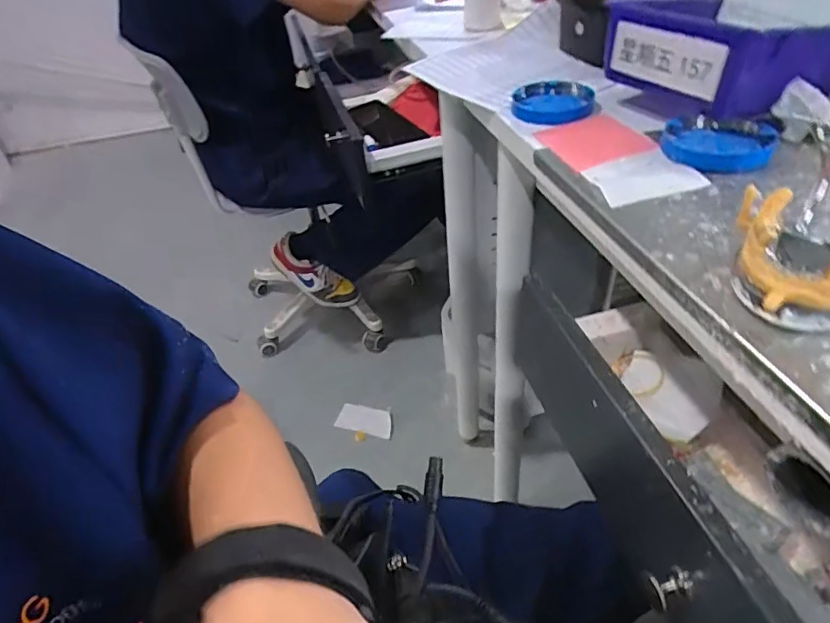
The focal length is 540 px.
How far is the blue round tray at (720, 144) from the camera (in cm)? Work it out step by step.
Edges: (659, 140), (774, 151)
Real span ≈ 8.9 cm
Span in pixels = √((774 − 659)² + (151 − 140)²) = 116 px
Depth = focal length × real span / span in pixels = 540 × 8.9 / 116 = 41.4 cm
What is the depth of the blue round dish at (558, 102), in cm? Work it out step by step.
Edges: (511, 102), (595, 102)
Real span ≈ 8.2 cm
Span in pixels = 595 − 511 = 84 px
Depth = focal length × real span / span in pixels = 540 × 8.2 / 84 = 52.7 cm
